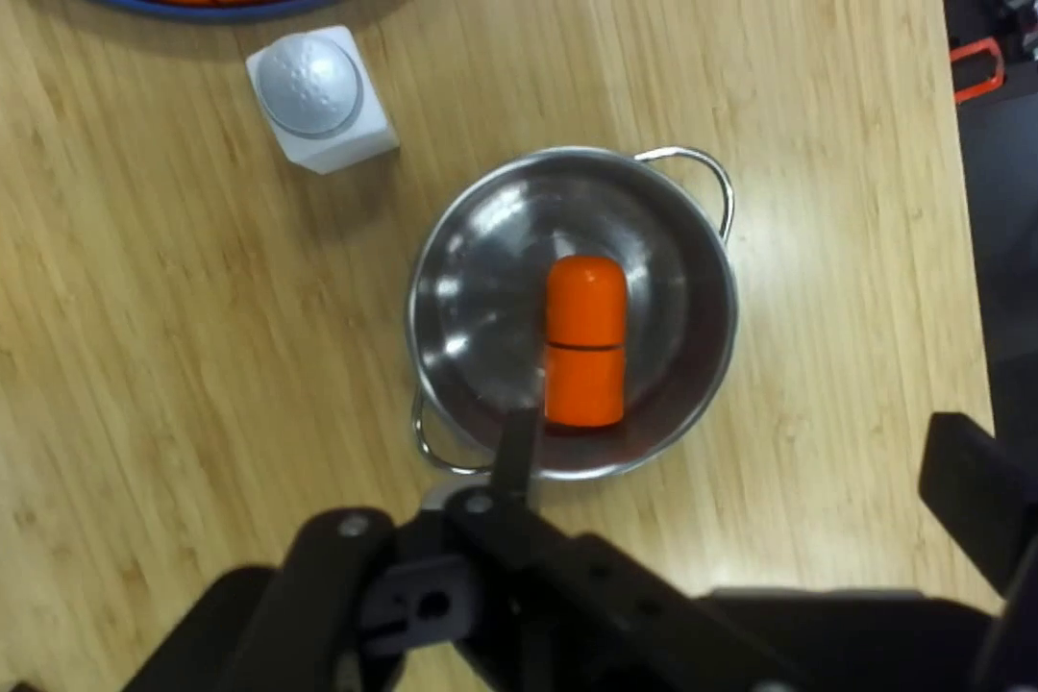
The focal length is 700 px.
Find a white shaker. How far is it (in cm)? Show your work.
Pixel: (309, 78)
Endpoints: (269, 122), (369, 79)
Span in pixels = sqrt((369 - 269)^2 + (122 - 79)^2) = 109 px
Physical span ≈ 3.4 cm
Distance = focal length * physical span / span in pixels = 700 * 3.4 / 109 = 21.8 cm
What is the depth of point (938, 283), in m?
0.330
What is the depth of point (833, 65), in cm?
30.6
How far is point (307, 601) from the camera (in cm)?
9.1
